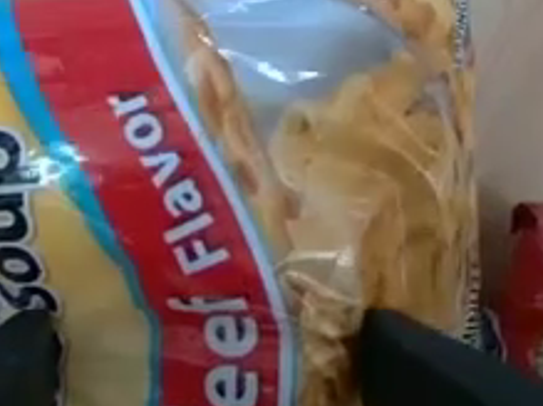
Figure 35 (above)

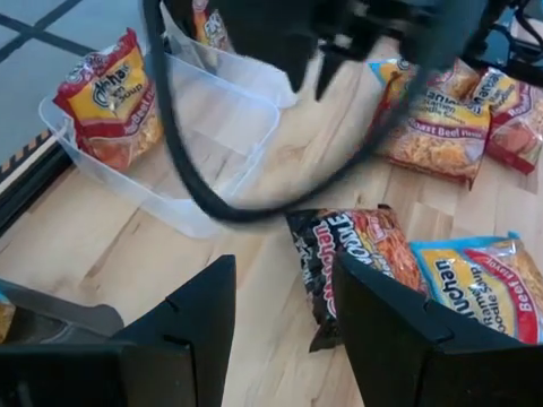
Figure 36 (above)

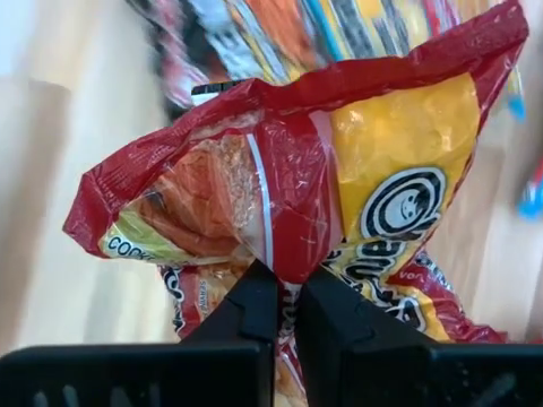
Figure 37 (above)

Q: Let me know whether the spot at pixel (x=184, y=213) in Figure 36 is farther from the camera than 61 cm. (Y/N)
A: N.
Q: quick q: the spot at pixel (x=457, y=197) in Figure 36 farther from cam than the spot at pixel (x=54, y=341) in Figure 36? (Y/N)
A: Y.
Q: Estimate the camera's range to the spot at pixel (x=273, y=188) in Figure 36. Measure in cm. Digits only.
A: 41.1
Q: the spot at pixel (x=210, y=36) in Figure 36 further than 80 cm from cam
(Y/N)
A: N.
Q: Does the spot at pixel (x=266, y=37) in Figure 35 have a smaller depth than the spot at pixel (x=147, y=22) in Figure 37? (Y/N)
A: Y.
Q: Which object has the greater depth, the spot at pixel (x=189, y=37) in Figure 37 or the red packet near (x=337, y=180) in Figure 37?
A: spot at pixel (x=189, y=37) in Figure 37
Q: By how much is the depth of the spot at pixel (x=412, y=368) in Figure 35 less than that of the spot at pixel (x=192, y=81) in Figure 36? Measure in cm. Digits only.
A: 39.7
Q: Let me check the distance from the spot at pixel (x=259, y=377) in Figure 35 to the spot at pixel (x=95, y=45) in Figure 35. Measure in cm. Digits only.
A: 4.3
